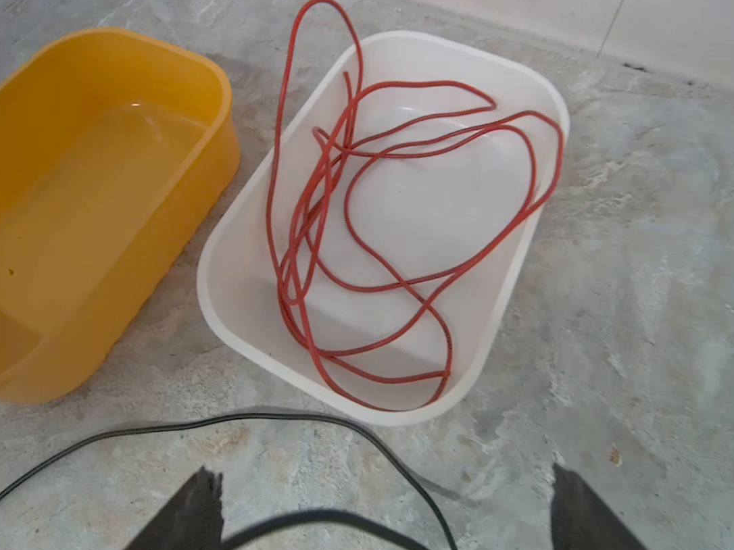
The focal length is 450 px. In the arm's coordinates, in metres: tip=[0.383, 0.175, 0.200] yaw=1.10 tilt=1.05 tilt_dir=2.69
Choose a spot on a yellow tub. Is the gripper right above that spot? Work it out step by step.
Yellow tub: at (179, 223)
Going straight down, the gripper lands at: (386, 535)
Offset right in the picture ~ -0.134 m
Offset up in the picture ~ 0.164 m
Picture right, in the arm's axes = (cos(yaw), sin(yaw)) = (cos(1.10), sin(1.10)) = (0.454, 0.891)
Picture up, in the arm's axes = (-sin(yaw), cos(yaw)) = (-0.891, 0.454)
Move = offset right * picture right + offset up * picture up = -0.134 * (0.454, 0.891) + 0.164 * (-0.891, 0.454) = (-0.207, -0.045) m
Goal = tip + move = (0.383, 0.175) + (-0.207, -0.045) = (0.176, 0.130) m
Length of the move = sqrt((-0.207)**2 + (-0.045)**2) = 0.212 m
Lined up (within 0.02 m)? 0.212 >= 0.02, so no
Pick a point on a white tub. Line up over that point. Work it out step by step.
White tub: at (453, 52)
Going straight down, the gripper lands at: (386, 535)
Offset right in the picture ~ 0.053 m
Offset up in the picture ~ 0.274 m
Picture right, in the arm's axes = (cos(yaw), sin(yaw)) = (cos(1.10), sin(1.10)) = (0.454, 0.891)
Picture up, in the arm's axes = (-sin(yaw), cos(yaw)) = (-0.891, 0.454)
Move = offset right * picture right + offset up * picture up = 0.053 * (0.454, 0.891) + 0.274 * (-0.891, 0.454) = (-0.220, 0.172) m
Goal = tip + move = (0.383, 0.175) + (-0.220, 0.172) = (0.163, 0.347) m
Length of the move = sqrt((-0.220)**2 + 0.172**2) = 0.279 m
Already lined up (within 0.02 m)? 0.279 >= 0.02, so no
